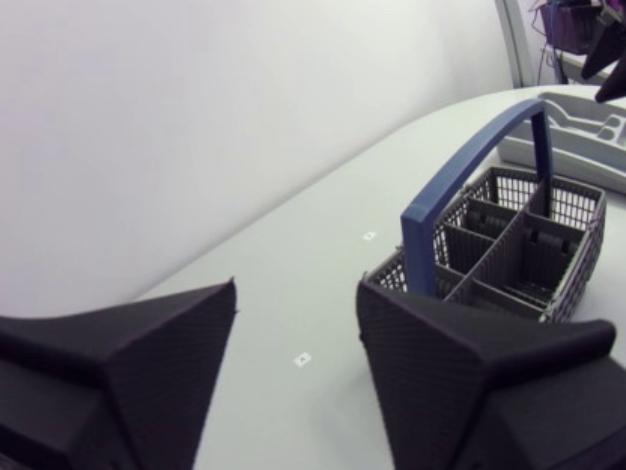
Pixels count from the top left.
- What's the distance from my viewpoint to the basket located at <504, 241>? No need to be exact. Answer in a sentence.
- From where the picture was taken, the basket located at <504, 241> is about 11 inches away.
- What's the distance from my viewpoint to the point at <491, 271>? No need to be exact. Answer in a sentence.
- From where the picture was taken, the point at <491, 271> is about 11 inches away.
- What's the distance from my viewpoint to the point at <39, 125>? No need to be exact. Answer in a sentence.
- From where the picture was taken, the point at <39, 125> is about 17 inches away.
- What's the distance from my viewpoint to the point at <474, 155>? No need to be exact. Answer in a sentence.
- From where the picture was taken, the point at <474, 155> is about 8 inches away.
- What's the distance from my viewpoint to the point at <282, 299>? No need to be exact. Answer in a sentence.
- From where the picture was taken, the point at <282, 299> is about 19 inches away.
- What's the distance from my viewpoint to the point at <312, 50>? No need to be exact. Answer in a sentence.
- From where the picture was taken, the point at <312, 50> is about 27 inches away.
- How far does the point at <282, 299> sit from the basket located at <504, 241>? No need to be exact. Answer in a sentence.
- The basket located at <504, 241> and the point at <282, 299> are 13 inches apart.
